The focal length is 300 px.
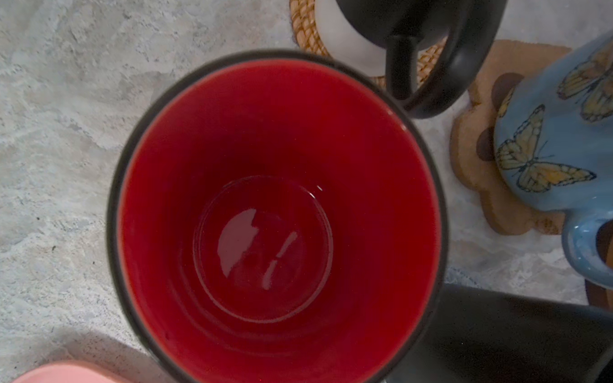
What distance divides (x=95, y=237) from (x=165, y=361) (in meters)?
0.12

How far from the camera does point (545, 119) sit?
187 millimetres

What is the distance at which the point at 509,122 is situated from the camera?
0.682 ft

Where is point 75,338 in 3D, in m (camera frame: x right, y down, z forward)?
(-0.123, 0.073, 0.138)

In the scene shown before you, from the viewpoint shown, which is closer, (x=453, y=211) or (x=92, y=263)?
(x=92, y=263)

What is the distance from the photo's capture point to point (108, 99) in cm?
16.2

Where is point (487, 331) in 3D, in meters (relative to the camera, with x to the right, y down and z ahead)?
(0.074, 0.055, 0.132)

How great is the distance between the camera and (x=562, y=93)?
18.2cm

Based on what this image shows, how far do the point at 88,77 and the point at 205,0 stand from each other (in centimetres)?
7.9

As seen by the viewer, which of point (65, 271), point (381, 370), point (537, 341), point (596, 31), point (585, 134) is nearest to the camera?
point (381, 370)

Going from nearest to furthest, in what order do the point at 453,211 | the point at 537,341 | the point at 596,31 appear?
the point at 537,341 → the point at 453,211 → the point at 596,31

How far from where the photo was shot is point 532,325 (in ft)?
0.40

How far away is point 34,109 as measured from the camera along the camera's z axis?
149 millimetres

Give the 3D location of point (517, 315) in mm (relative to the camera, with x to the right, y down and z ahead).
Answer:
(84, 48, 132)

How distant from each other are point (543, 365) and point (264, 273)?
4.16 inches

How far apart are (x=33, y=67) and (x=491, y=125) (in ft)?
0.90

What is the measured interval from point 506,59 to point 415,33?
4.58 inches

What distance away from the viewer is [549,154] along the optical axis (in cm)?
18.7

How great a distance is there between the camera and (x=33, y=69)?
0.15m

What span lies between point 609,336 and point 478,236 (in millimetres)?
117

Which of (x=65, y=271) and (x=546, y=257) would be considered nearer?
(x=65, y=271)

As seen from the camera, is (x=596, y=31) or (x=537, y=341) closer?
(x=537, y=341)

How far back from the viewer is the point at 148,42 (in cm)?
17.3
